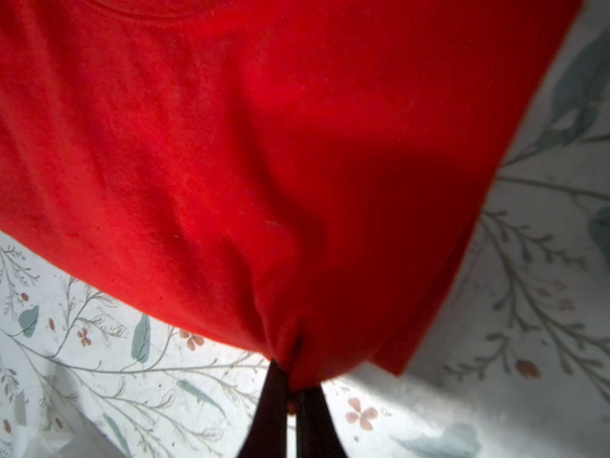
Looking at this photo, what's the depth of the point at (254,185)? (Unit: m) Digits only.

0.093

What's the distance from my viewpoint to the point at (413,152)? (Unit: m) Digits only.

0.081

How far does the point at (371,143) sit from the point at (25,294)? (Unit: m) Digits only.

0.242

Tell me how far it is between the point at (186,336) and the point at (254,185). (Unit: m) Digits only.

0.084

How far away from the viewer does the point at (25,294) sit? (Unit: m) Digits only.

0.170

